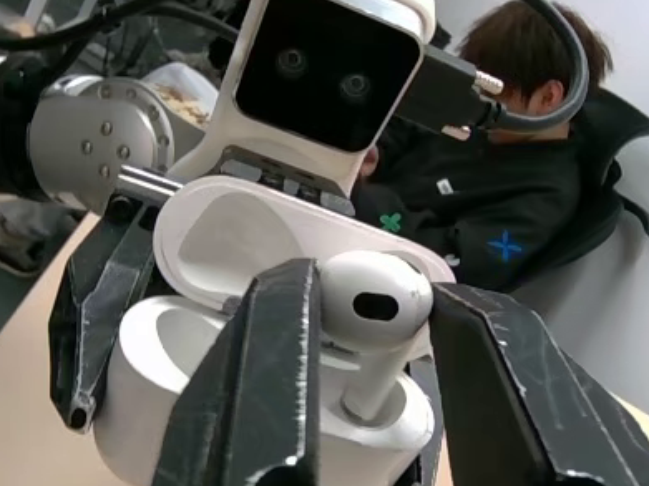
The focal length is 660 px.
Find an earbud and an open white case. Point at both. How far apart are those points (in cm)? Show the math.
Earbud: at (372, 307), depth ≈ 9.8 cm
Open white case: at (145, 410), depth ≈ 9.5 cm
Difference in the image plane ≈ 3.6 cm
Depth difference = 9.8 − 9.5 = 0.3 cm
Distance = √(difference in the image plane² + depth difference²) = √(3.6² + 0.3²) = 3.6 cm
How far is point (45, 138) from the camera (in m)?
0.27
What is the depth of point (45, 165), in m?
0.27
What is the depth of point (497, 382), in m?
0.07
